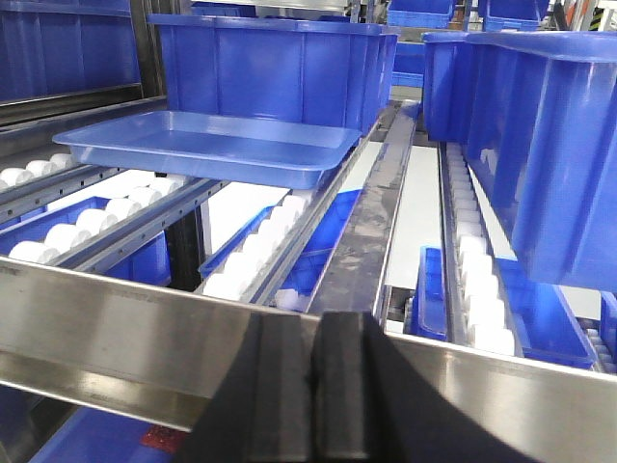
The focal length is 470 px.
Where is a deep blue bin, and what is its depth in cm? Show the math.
Location: (255, 68)
Opposite edges: (268, 117), (273, 19)
Span in pixels = sqrt((273 - 268)^2 + (117 - 19)^2) = 98 px
Physical span ≈ 14.0 cm
Depth = focal length * physical span / span in pixels = 470 * 14.0 / 98 = 67.1 cm
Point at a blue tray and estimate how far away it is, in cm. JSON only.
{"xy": [262, 151], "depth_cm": 65.1}
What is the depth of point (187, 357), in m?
0.27
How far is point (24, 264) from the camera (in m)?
0.29
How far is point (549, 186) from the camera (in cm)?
33.4
